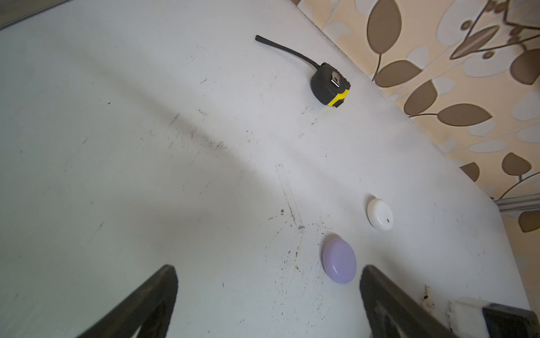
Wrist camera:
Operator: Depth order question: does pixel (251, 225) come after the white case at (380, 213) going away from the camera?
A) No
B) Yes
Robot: A
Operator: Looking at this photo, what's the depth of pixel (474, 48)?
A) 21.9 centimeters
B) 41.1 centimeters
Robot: B
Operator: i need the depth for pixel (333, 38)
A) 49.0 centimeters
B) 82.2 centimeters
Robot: A
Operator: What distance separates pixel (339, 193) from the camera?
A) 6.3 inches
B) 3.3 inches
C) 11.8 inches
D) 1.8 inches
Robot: C
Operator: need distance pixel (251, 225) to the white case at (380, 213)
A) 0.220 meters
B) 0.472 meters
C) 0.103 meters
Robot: A
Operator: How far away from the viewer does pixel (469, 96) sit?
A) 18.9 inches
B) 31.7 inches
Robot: A
